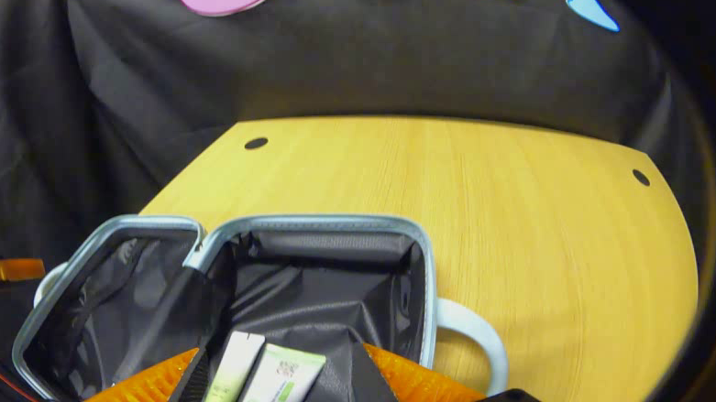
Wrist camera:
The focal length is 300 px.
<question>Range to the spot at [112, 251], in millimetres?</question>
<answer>~310 millimetres</answer>
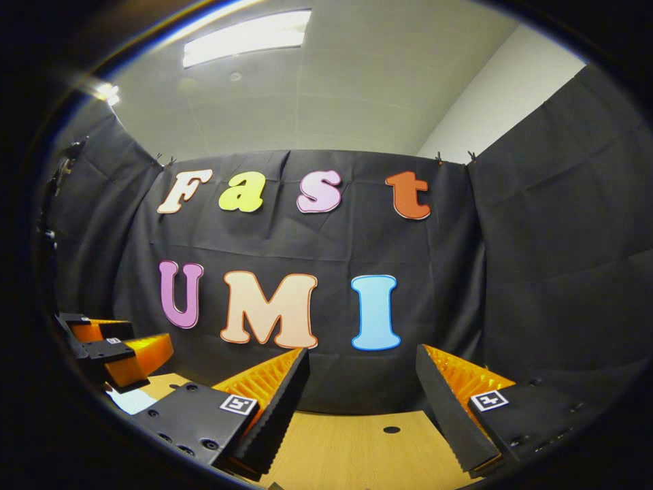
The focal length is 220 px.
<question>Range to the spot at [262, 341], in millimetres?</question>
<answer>~693 millimetres</answer>
